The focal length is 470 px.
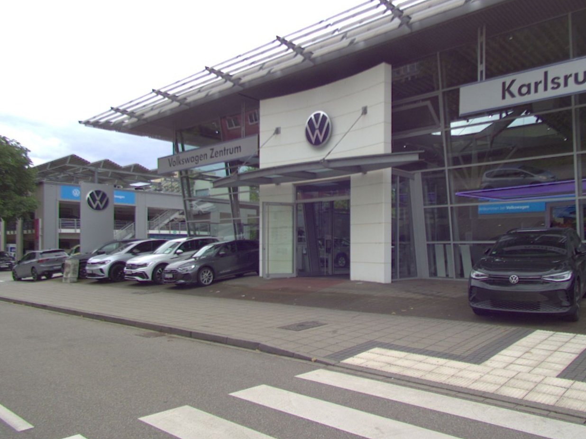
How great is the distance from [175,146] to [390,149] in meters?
12.2

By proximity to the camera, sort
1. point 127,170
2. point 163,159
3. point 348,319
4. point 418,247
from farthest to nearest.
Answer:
1. point 127,170
2. point 163,159
3. point 418,247
4. point 348,319

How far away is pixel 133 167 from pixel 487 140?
124ft

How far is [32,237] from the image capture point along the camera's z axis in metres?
47.8

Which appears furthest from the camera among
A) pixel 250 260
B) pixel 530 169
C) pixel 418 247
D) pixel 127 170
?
pixel 127 170

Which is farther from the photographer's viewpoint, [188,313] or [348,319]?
[188,313]

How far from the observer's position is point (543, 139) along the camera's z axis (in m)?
23.8

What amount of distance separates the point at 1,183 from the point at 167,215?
21.7 m

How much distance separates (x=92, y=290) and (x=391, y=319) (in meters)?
13.3

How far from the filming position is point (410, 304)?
10.7m

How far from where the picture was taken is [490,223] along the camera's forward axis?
32906 mm

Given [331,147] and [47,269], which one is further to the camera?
[47,269]

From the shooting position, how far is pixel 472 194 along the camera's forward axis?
19122mm

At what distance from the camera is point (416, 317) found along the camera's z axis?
30.5 ft

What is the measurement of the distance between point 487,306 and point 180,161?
16178mm

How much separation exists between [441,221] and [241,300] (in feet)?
25.4

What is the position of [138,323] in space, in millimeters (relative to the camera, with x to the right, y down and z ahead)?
(-3144, 2072, 9747)

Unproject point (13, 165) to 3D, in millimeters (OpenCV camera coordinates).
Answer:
(-21980, -4155, 38903)

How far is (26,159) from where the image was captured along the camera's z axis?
133 feet

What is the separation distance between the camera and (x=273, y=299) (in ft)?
41.4

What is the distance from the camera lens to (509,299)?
318 inches

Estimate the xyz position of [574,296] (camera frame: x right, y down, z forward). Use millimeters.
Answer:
(4748, 1263, 7676)

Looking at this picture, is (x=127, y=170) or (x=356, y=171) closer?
(x=356, y=171)
